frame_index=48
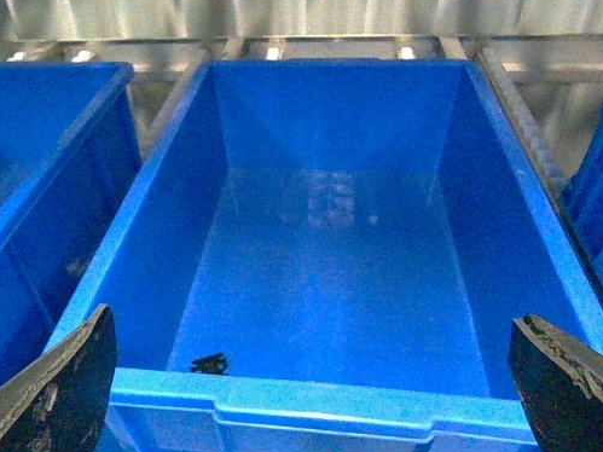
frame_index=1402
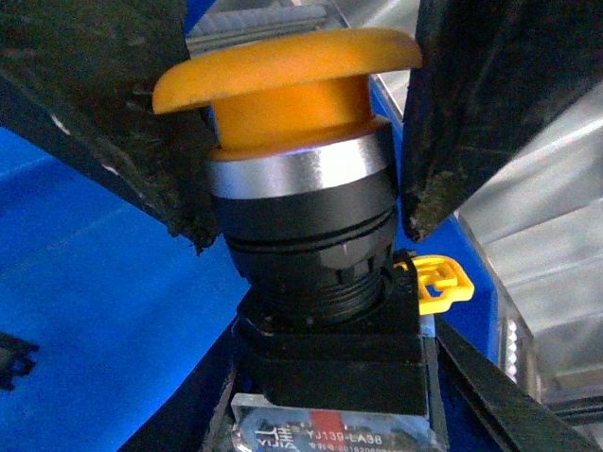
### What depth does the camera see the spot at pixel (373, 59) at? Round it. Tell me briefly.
6 centimeters from the camera.

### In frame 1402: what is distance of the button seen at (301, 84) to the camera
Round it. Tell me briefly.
It's 6 centimeters away.

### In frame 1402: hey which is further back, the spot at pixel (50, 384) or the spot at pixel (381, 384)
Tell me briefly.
The spot at pixel (50, 384) lies farther out.

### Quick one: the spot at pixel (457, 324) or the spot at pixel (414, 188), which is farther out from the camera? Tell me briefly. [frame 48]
The more distant is the spot at pixel (414, 188).

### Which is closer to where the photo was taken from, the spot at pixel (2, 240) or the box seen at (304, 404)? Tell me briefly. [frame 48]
The box seen at (304, 404) is closest.

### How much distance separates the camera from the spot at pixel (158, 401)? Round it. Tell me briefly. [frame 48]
Looks like 28 centimeters.

